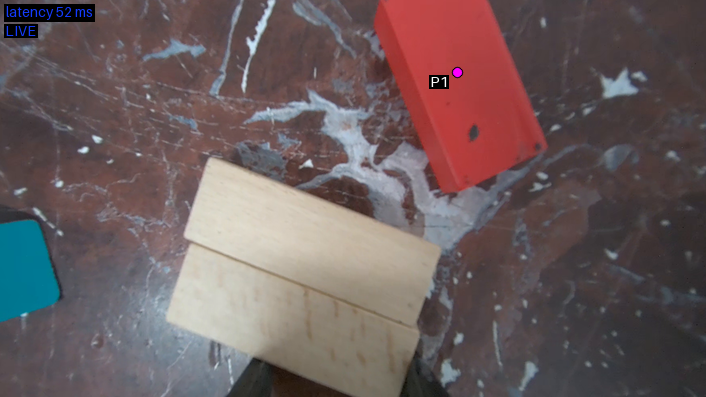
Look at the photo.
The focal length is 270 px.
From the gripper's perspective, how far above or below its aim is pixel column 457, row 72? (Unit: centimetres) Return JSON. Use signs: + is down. {"down_cm": -8.3}
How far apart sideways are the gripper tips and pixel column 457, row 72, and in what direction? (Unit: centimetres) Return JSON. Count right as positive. {"right_cm": 3.8}
